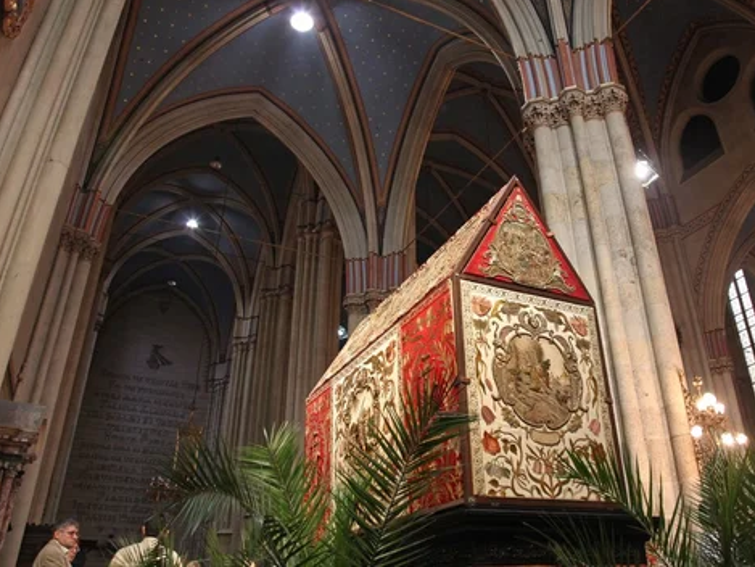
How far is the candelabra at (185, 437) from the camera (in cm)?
246.3
